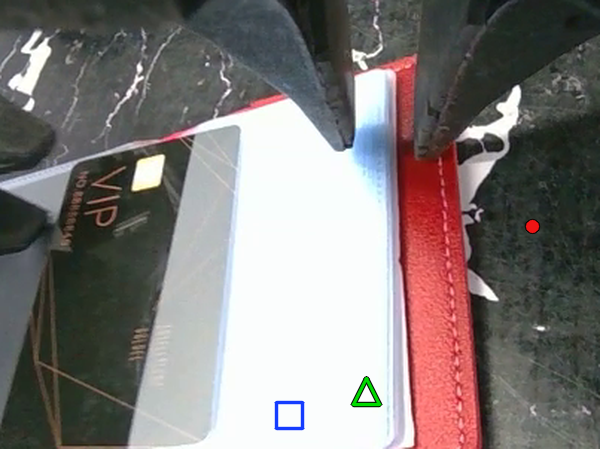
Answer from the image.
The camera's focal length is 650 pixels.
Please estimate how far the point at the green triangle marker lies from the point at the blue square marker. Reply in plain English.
Around 17 millimetres.
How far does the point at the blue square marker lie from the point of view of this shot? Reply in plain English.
The depth is 127 millimetres.
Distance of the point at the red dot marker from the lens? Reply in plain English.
Roughly 132 millimetres from the viewpoint.
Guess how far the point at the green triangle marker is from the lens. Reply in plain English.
I'd estimate 121 millimetres.
